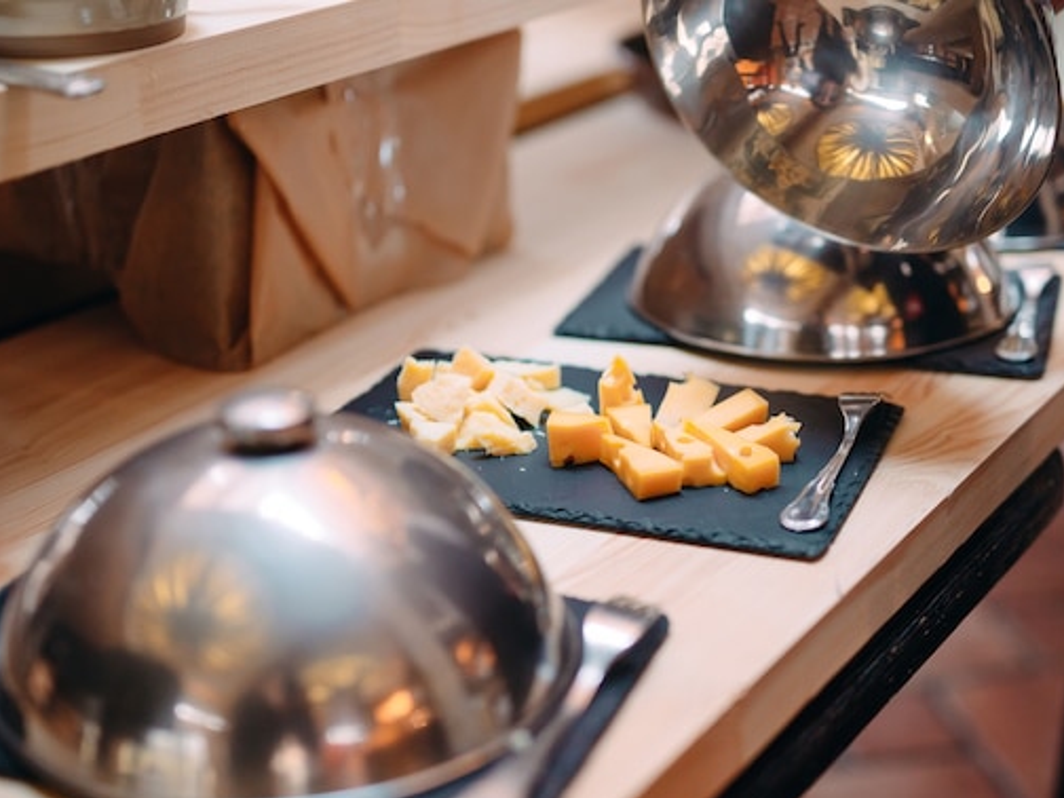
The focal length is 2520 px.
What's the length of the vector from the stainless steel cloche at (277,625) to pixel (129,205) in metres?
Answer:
0.44 meters.
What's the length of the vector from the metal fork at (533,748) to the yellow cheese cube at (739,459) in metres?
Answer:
0.25 meters.
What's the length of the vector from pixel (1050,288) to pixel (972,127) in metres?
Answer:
0.22 meters.
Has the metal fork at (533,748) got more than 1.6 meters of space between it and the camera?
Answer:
No.
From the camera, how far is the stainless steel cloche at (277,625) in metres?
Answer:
1.01 meters.
